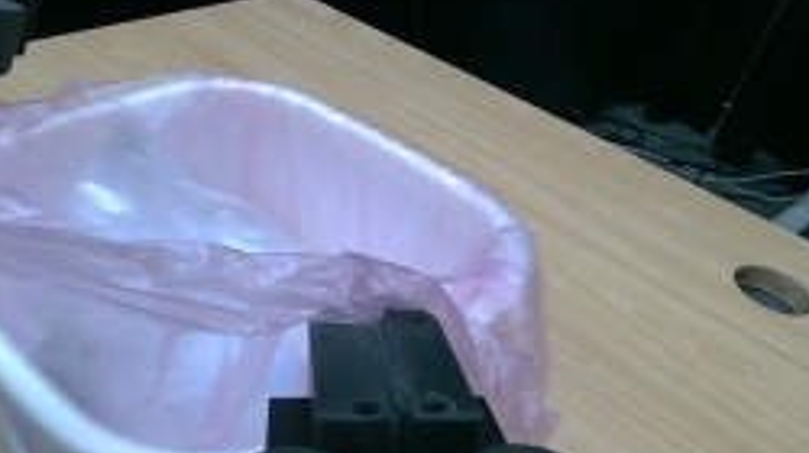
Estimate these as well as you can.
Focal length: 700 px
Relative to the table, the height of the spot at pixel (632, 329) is 0.0 cm.
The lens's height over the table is 25.5 cm.
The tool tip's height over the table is 17.4 cm.
